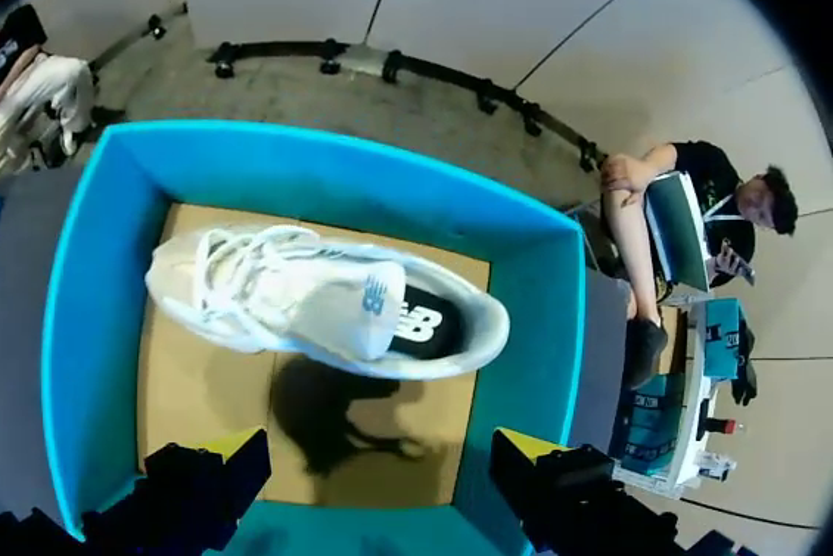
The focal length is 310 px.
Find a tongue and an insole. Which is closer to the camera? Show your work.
Tongue: at (350, 314), depth ≈ 18.8 cm
Insole: at (428, 334), depth ≈ 26.1 cm
Comparison: 18.8 < 26.1
Closer: tongue
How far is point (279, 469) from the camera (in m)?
0.27
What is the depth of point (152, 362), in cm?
24.1
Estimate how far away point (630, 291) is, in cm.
43.1
